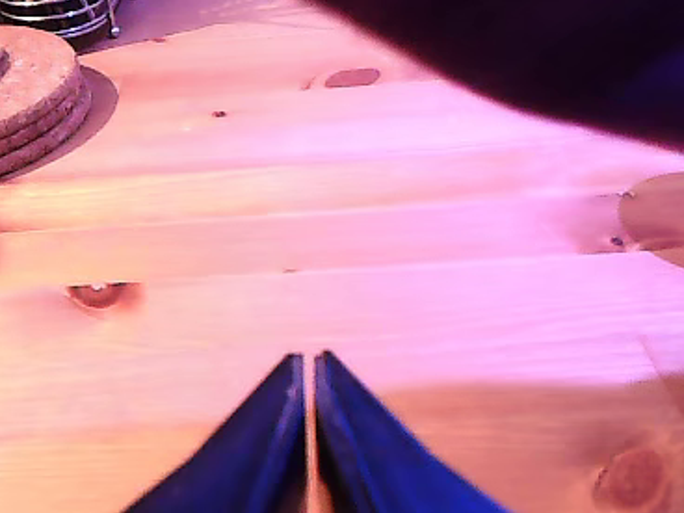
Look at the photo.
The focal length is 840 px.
**Question:** Depth to the spot at pixel [227, 192], please. (in centimetres)
**Answer:** 41.4

**Question:** At what distance from the camera does the spot at pixel [515, 190] appear? (in centimetres)
**Answer:** 39.9

**Question:** How far away does the spot at pixel [177, 119] sit from the point where this was shot? (in centimetres)
**Answer:** 47.7

**Question:** The spot at pixel [54, 86] is how far from the camera? (in centimetres)
**Answer:** 45.6

**Question:** Can you tell how far the spot at pixel [627, 264] is from the camera? (in centimetres)
**Answer:** 35.4

**Question:** depth of the spot at pixel [84, 376]
(in centimetres)
**Answer:** 31.8

**Question:** Tell me the distance from the camera to the spot at pixel [528, 309]. (in centimetres)
**Answer:** 33.6

**Question:** For the log: distance between the spot at pixel [227, 192] and the spot at pixel [177, 119]? (in centimetres)
**Answer:** 8.8

